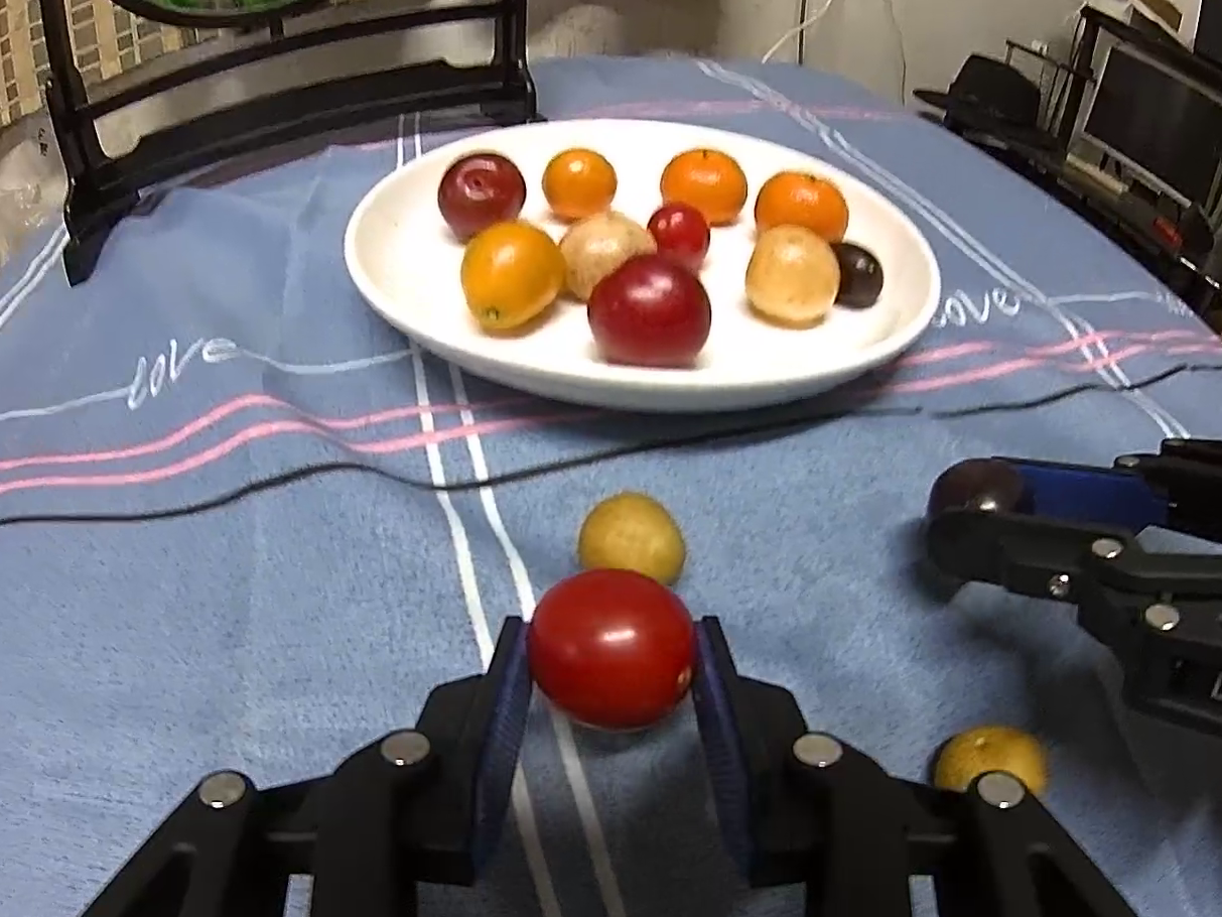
If one sentence says the black stand located at (297, 105) is not left of centre and another says the black stand located at (297, 105) is not right of centre, which sentence is wrong, the first or the second?
the first
If a hook dragged the white plate located at (404, 260) horizontally until it reached the nearer side edge of the picture, would it move left or right?
left
If one arm comes in from the left edge of the photo and another from the right, which arm is farther from the black stand located at (297, 105), right or left?
right
